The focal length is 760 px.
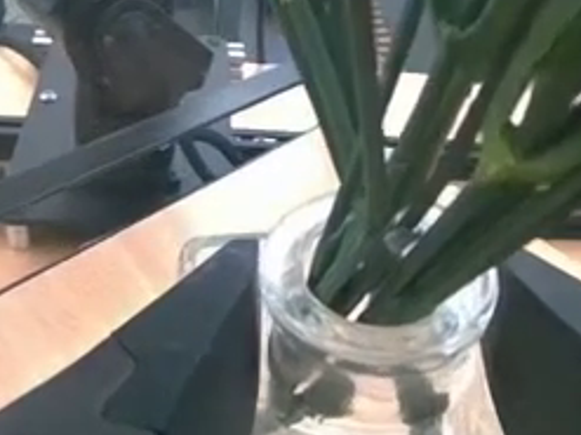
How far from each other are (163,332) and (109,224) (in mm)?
337

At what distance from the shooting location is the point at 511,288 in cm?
9.5

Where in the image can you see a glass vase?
[375, 351]

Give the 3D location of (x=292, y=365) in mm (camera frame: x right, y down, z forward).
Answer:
(0, 19, 100)

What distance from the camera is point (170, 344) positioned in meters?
0.075

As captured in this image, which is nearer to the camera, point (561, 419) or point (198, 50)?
point (561, 419)

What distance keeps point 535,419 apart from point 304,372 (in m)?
0.029

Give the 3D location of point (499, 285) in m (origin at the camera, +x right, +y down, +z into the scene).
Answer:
(0.027, 0.009, 0.099)

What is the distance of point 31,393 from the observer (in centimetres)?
6.6

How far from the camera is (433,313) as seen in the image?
0.096 metres

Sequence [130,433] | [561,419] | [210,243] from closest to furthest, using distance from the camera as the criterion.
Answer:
1. [130,433]
2. [561,419]
3. [210,243]

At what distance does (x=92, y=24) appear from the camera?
0.346m

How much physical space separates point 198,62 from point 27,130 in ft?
0.395

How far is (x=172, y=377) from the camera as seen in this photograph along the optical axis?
68 millimetres

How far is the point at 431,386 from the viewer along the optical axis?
9.8 centimetres

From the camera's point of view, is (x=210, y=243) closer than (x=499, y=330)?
No

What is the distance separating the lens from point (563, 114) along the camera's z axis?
7.0 centimetres

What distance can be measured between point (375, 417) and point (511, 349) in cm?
2.0
